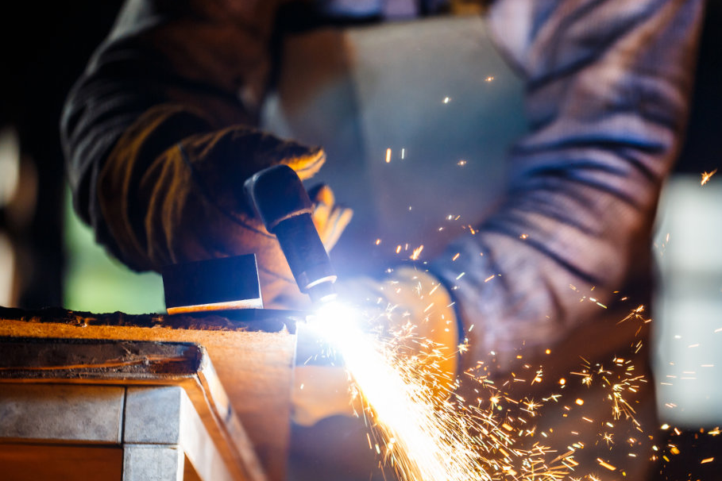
[INFO] viewer distance to the leather work glove seen at (202, 196): 0.528 meters
